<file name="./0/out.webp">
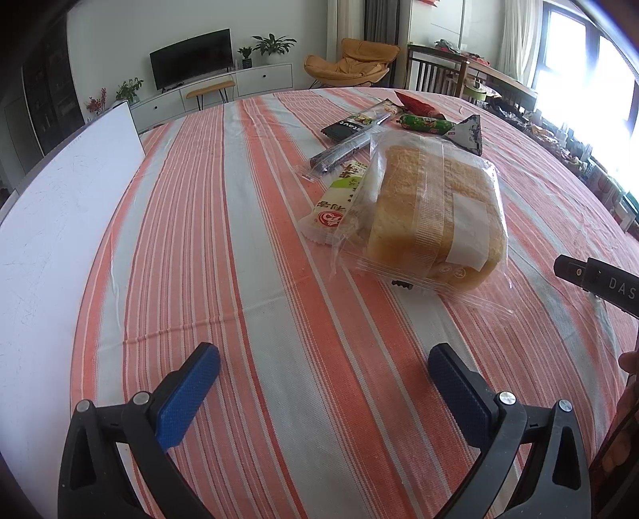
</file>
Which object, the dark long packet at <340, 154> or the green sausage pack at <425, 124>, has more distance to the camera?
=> The green sausage pack.
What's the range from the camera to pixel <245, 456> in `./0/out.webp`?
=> Roughly 8 cm.
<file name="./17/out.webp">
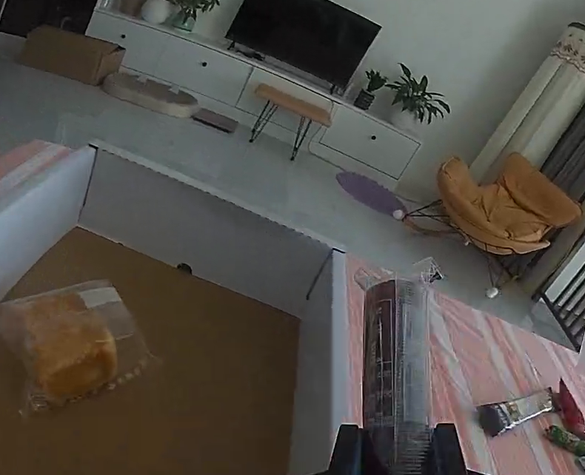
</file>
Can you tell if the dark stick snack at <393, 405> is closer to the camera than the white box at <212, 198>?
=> Yes.
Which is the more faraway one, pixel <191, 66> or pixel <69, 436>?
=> Pixel <191, 66>.
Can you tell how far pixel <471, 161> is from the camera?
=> Roughly 304 cm.
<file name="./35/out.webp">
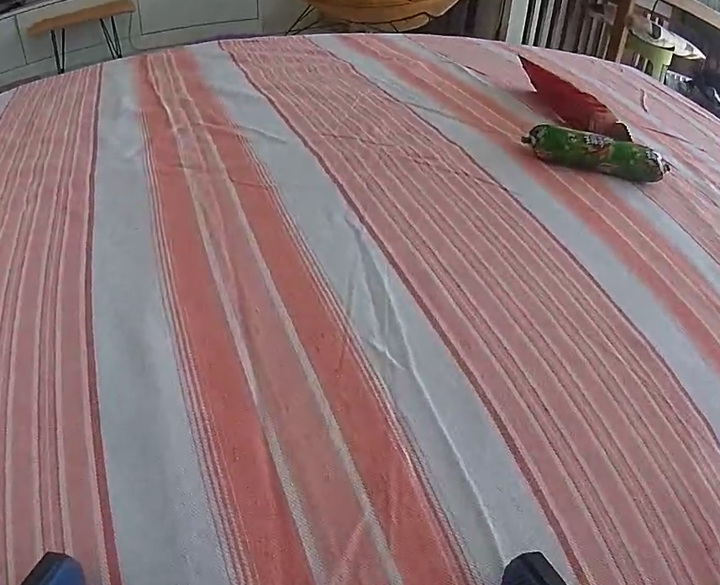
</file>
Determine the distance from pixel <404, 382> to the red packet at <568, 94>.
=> Roughly 30 cm.
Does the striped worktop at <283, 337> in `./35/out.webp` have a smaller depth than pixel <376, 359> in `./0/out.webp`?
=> No.
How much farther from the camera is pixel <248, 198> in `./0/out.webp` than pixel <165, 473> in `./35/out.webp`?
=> 6 cm.
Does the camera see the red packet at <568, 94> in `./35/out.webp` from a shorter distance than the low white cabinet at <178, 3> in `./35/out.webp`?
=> Yes.
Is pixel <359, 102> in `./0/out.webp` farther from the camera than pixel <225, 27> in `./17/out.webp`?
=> No.
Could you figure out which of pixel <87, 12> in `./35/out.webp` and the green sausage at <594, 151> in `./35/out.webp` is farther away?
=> Pixel <87, 12> in `./35/out.webp`.
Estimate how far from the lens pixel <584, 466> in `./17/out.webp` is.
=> Roughly 48 cm.
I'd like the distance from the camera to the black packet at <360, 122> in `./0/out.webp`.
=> Roughly 26 cm.
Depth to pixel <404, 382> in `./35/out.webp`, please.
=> Roughly 15 cm.
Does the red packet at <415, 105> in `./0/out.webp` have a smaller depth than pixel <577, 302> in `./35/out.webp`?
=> No.
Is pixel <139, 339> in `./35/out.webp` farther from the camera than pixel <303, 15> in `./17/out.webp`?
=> No.
